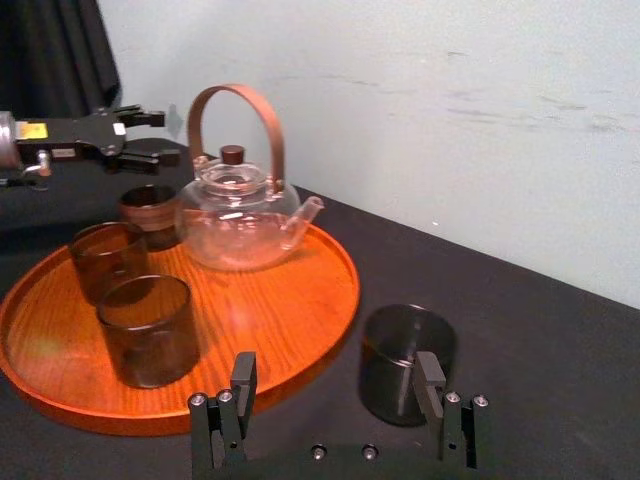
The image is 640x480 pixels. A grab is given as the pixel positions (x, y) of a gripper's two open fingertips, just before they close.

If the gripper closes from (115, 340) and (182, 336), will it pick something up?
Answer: No

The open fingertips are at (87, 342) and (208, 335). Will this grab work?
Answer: Yes

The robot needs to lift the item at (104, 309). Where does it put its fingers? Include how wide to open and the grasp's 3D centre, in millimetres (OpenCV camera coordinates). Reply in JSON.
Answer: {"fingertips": [[87, 347], [208, 315]], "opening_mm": 87, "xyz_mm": [-131, 65, 301]}

